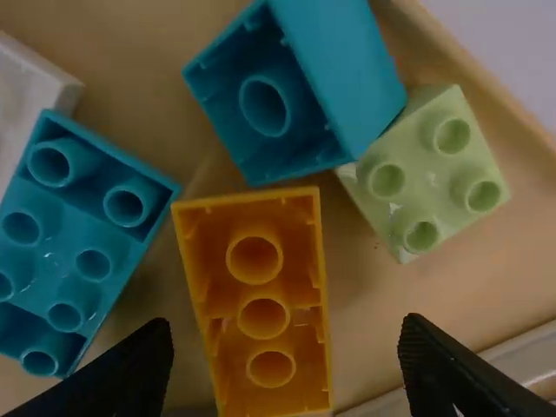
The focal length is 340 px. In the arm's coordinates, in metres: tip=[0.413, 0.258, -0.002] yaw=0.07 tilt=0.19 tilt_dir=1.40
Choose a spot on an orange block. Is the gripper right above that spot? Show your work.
Orange block: pixel (304, 381)
Going straight down, the gripper lands at: (287, 334)
Gap right in the picture: about 0.004 m
Gap up in the picture: about -0.012 m
Picture right, in the arm's axes = (cos(yaw), sin(yaw)) = (cos(0.07), sin(0.07)) = (0.998, 0.070)
Picture up, in the arm's axes = (-sin(yaw), cos(yaw)) = (-0.070, 0.998)
Move = gap right * picture right + gap up * picture up = 0.004 * (0.998, 0.070) + (-0.012) * (-0.070, 0.998) = (0.005, -0.012) m
New position = tip + move = (0.413, 0.258) + (0.005, -0.012) = (0.418, 0.246) m
Length of the move = sqrt(0.005^2 + (-0.012)^2) = 0.013 m
Lined up (within 0.02 m)? 0.013 < 0.02, so yes
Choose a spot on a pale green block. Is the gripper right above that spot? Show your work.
Pale green block: pixel (433, 177)
Going straight down, the gripper lands at: (287, 334)
Gap right in the picture: about 0.032 m
Gap up in the picture: about 0.046 m
Picture right, in the arm's axes = (cos(yaw), sin(yaw)) = (cos(0.07), sin(0.07)) = (0.998, 0.070)
Picture up, in the arm's axes = (-sin(yaw), cos(yaw)) = (-0.070, 0.998)
Move = gap right * picture right + gap up * picture up = 0.032 * (0.998, 0.070) + 0.046 * (-0.070, 0.998) = (0.029, 0.048) m
New position = tip + move = (0.413, 0.258) + (0.029, 0.048) = (0.442, 0.306) m
Length of the move = sqrt(0.029^2 + 0.048^2) = 0.056 m
Lined up (within 0.02 m)? 0.056 >= 0.02, so no
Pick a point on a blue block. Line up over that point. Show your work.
Blue block: pixel (347, 69)
Going straight down, the gripper lands at: (287, 334)
Gap right in the picture: about 0.011 m
Gap up in the picture: about 0.067 m
Picture right, in the arm's axes = (cos(yaw), sin(yaw)) = (cos(0.07), sin(0.07)) = (0.998, 0.070)
Picture up, in the arm's axes = (-sin(yaw), cos(yaw)) = (-0.070, 0.998)
Move = gap right * picture right + gap up * picture up = 0.011 * (0.998, 0.070) + 0.067 * (-0.070, 0.998) = (0.006, 0.068) m
New position = tip + move = (0.413, 0.258) + (0.006, 0.068) = (0.419, 0.326) m
Length of the move = sqrt(0.006^2 + 0.068^2) = 0.068 m
Lined up before moving (within 0.02 m)? 0.068 >= 0.02, so no
